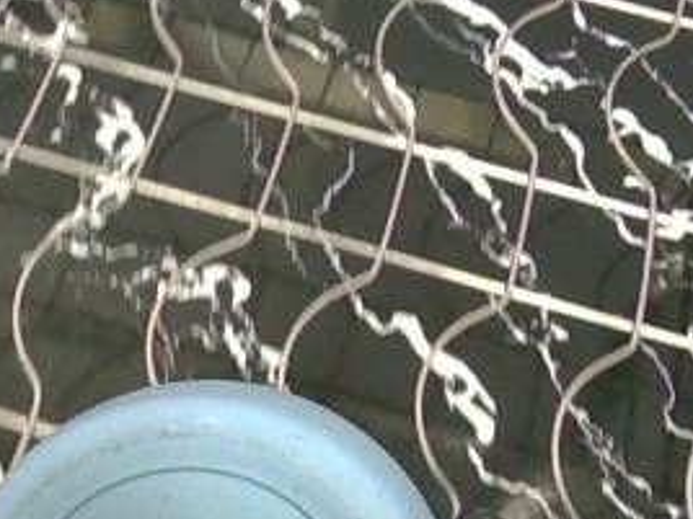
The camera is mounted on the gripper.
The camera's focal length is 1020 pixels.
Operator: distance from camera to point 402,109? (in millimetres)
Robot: 395 mm
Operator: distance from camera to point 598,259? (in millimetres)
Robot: 372 mm
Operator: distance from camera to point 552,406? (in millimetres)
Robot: 338 mm
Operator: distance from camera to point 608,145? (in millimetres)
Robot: 401 mm
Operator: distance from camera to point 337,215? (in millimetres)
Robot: 365 mm
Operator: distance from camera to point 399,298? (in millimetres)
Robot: 351 mm
